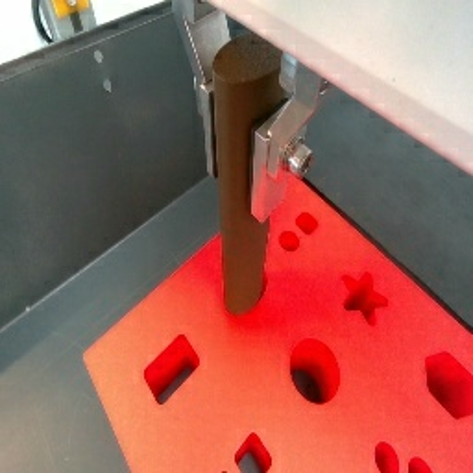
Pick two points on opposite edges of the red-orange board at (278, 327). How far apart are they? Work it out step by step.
Actual span ≈ 26.5 cm
Edge pixels: (115, 327), (460, 327)
Span in pixels = 460 - 115 = 345 px
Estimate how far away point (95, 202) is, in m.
0.29
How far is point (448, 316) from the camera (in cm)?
22.5
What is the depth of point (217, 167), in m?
0.15
